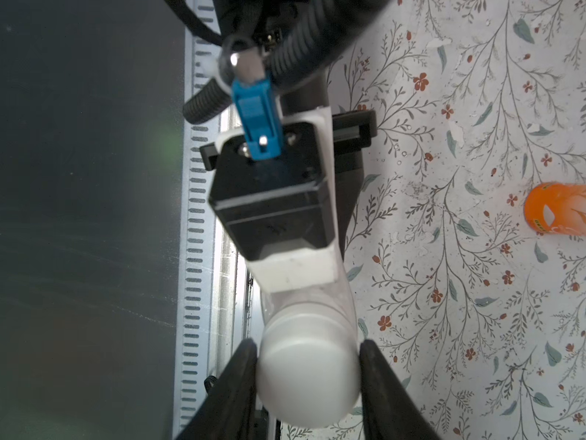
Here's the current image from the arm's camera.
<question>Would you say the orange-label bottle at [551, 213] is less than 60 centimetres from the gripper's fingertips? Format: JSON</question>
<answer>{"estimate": true}</answer>
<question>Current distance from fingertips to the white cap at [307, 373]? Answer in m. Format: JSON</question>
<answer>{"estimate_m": 0.011}</answer>
